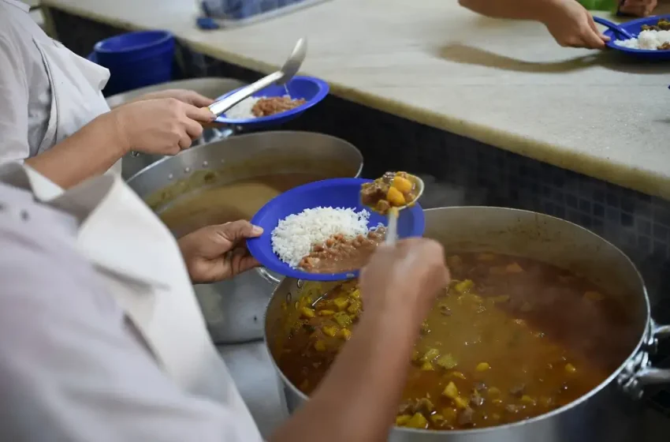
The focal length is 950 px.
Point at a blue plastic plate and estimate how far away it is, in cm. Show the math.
Pixel: (313, 200)
Opposite edges: (247, 240), (418, 205)
Span in the image = √((418 - 247)² + (240 - 205)²) = 175 px
Physical span ≈ 24.4 cm
Distance from the camera = focal length · physical span / span in the image = 950 · 24.4 / 175 = 132.5 cm
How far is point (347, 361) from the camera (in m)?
0.928
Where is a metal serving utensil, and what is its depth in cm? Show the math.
Pixel: (265, 80)
Opposite edges: (212, 113), (307, 52)
Span in the image = √((307 - 212)² + (113 - 52)²) = 113 px
Physical span ≈ 18.1 cm
Distance from the camera = focal length · physical span / span in the image = 950 · 18.1 / 113 = 152.2 cm
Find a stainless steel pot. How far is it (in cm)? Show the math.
Pixel: (232, 166)
Opposite edges: (210, 331), (268, 132)
Span in the image = √((268 - 210)² + (331 - 132)²) = 207 px
Physical span ≈ 33.1 cm
Distance from the camera = focal length · physical span / span in the image = 950 · 33.1 / 207 = 151.9 cm
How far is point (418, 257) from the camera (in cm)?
98.8
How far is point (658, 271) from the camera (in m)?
1.254
